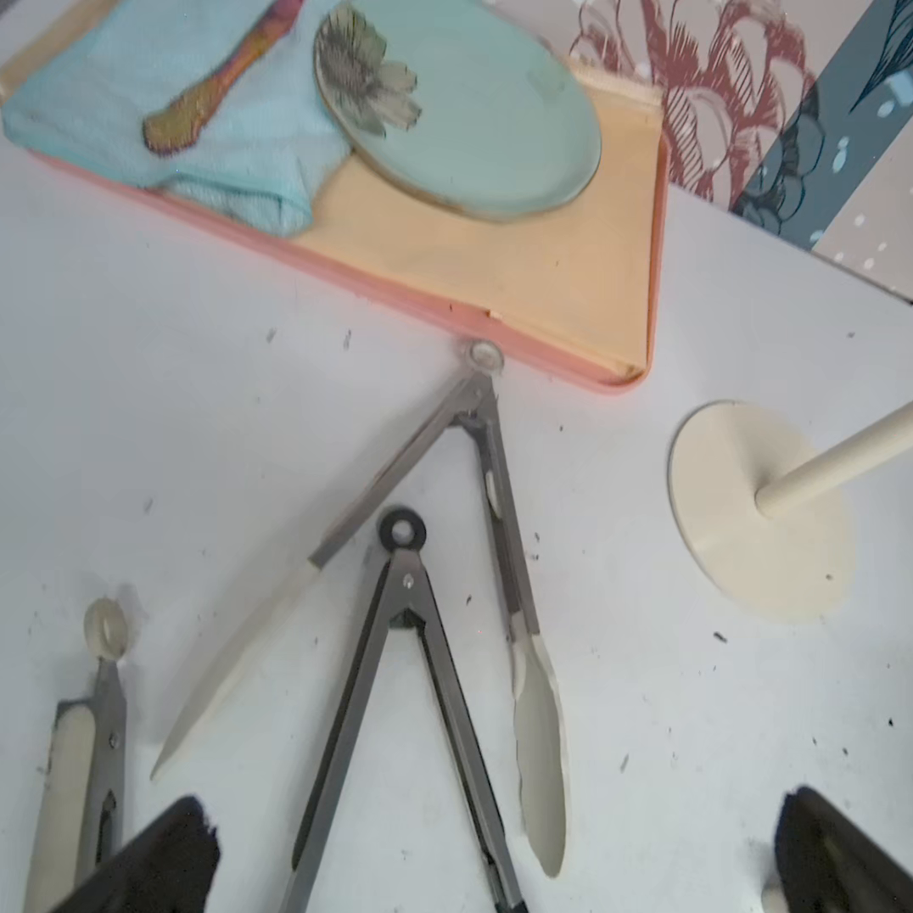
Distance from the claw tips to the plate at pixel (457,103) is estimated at 43.3 centimeters.
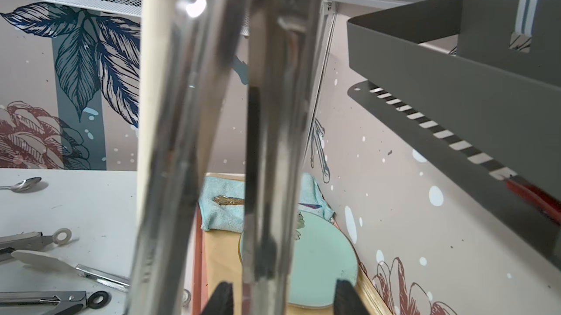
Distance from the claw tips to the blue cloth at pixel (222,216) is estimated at 44.4 centimeters.
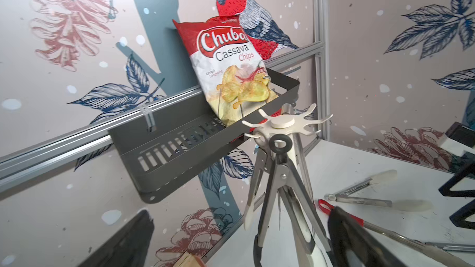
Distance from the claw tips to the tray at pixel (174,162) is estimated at 17.5 centimeters.
